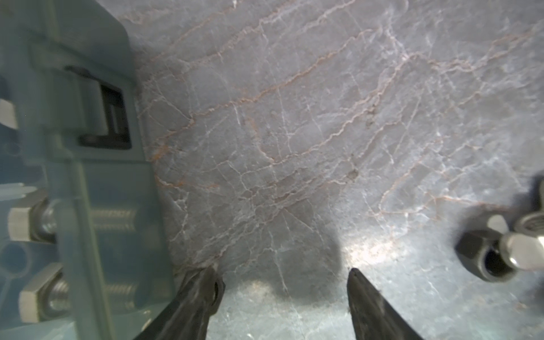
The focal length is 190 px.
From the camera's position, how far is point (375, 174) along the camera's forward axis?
104 mm

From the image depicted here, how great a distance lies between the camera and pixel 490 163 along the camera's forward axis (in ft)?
0.332

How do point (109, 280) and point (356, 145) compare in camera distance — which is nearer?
point (109, 280)

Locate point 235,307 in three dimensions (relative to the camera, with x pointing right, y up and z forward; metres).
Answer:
(-0.025, -0.076, 0.110)

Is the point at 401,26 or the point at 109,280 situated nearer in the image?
the point at 109,280

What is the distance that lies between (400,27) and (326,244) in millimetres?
115

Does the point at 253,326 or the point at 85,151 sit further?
the point at 253,326

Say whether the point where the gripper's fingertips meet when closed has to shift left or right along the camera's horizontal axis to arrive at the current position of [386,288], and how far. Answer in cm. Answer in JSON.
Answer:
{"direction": "right", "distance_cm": 6.1}

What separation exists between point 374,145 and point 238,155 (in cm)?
7.4

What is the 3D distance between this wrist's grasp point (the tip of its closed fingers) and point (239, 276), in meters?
0.027

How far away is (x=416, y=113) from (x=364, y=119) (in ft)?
0.089

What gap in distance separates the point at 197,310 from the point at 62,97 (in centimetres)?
8.9

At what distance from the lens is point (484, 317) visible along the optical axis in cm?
10.5

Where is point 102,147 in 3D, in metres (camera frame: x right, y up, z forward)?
(-0.072, 0.008, 0.077)

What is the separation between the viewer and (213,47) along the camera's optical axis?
0.103 m

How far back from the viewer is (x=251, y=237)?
4.22 inches

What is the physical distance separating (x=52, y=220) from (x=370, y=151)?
0.132 m

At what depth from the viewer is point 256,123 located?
104 millimetres

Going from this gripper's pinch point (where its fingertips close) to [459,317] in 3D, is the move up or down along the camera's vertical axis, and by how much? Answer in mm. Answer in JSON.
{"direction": "down", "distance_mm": 27}

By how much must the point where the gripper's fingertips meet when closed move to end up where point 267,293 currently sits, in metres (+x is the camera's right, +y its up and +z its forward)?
(-0.006, -0.016, 0.014)

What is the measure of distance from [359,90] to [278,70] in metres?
0.045

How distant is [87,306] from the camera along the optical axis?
0.212 ft

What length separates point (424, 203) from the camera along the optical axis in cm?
10.3

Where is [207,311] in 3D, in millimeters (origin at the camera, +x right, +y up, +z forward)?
(-33, -63, 89)

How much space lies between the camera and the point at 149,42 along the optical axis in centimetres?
10.4
